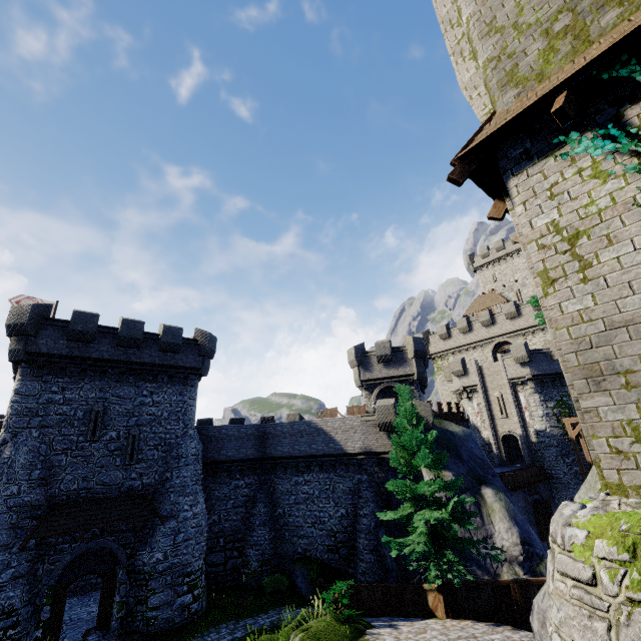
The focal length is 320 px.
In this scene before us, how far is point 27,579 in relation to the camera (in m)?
15.3

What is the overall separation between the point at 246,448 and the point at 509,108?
25622 millimetres

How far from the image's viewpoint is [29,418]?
56.9 feet

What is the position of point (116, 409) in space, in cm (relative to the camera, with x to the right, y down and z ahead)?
(-1267, 551, 1992)

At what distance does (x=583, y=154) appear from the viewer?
191 inches

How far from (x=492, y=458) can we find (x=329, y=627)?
2956cm

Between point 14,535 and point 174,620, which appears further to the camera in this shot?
point 174,620

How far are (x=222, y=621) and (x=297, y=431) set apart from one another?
37.6 ft

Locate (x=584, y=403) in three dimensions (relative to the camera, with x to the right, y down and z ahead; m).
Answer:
(3.56, 1.11, 4.32)

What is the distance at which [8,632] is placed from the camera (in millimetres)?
14133

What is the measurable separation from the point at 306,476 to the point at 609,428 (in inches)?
914

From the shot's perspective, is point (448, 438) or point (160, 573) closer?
point (160, 573)

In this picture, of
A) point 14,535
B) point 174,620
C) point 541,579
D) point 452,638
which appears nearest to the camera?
point 452,638

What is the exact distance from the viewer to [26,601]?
15109 millimetres

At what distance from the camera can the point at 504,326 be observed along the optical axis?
39062mm

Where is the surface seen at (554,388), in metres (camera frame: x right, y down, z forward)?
(23.46, 6.78, 32.16)

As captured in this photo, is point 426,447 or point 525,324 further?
point 525,324

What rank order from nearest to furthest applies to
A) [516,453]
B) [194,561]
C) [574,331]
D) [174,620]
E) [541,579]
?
[574,331] → [541,579] → [174,620] → [194,561] → [516,453]

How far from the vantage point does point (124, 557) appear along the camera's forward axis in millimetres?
17906

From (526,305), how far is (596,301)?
38.8m

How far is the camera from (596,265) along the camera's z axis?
14.7 feet

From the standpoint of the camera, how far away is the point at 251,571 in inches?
861

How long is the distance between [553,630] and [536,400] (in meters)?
34.4
